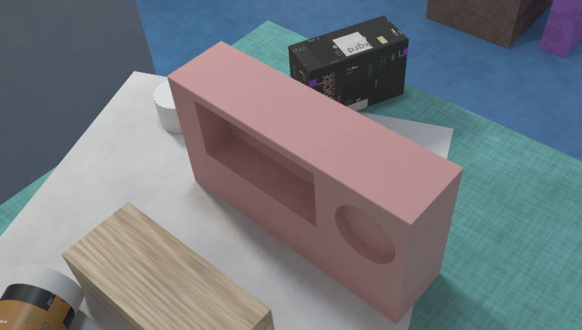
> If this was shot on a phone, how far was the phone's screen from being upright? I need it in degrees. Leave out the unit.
47
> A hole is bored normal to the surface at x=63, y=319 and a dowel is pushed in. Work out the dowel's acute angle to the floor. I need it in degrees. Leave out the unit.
9
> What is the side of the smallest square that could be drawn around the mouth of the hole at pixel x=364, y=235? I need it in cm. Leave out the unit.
4.7
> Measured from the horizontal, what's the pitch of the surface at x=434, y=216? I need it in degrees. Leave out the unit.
90
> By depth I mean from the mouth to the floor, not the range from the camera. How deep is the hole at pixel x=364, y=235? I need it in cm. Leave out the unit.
0.9
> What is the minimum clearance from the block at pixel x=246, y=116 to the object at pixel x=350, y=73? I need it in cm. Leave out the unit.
5.9
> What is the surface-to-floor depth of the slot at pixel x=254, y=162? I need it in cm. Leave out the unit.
2.8
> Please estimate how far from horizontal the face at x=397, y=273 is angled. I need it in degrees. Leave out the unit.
90
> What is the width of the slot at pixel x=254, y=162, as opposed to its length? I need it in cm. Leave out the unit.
5.5
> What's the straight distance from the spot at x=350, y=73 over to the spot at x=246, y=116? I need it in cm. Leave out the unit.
16.1
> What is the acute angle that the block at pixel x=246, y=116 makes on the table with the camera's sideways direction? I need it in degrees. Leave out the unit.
42
